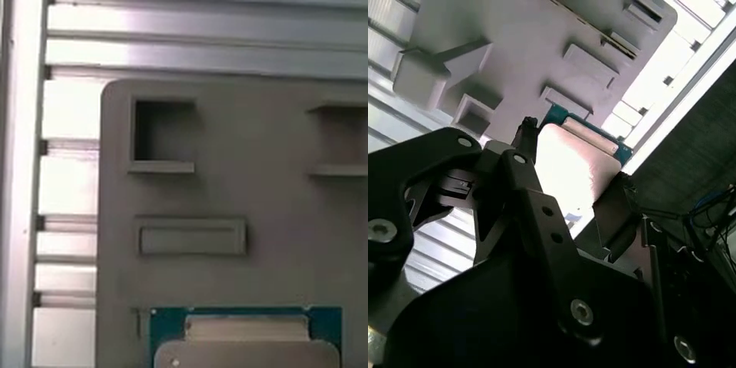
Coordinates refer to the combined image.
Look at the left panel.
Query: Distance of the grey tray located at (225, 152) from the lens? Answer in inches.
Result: 13.8 in or so.
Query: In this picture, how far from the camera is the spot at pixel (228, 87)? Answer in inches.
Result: Approximately 13.8 in.
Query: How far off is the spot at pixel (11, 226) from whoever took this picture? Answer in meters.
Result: That's 0.354 m.
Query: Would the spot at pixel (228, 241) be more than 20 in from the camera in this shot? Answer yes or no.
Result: No
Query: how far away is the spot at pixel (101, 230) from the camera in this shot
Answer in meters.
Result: Somewhere near 0.348 m.
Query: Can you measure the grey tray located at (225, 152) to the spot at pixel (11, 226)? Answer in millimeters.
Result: Somewhere around 119 mm.
